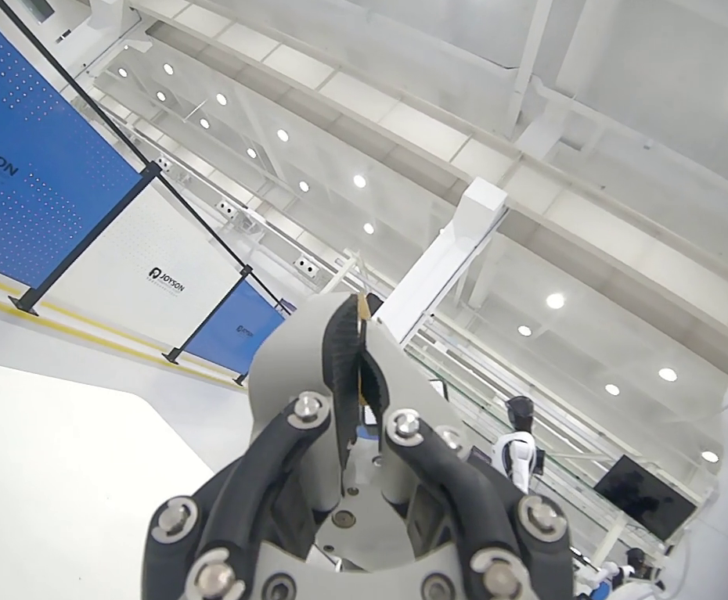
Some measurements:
Depth reading at pixel (53,374), in centimeters? Roughly is fine. Return JSON. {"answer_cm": 174}
In this picture, how far from the camera is pixel (451,350), in centimeters? Roughly is fine. Return JSON. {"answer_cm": 694}
How do pixel (223,180) and pixel (32,362) compare, which is closer to the camera? Return JSON. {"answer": "pixel (32,362)"}
What is the distance between the camera and pixel (239,364), in centimeters? Roughly is fine. Return JSON. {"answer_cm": 457}
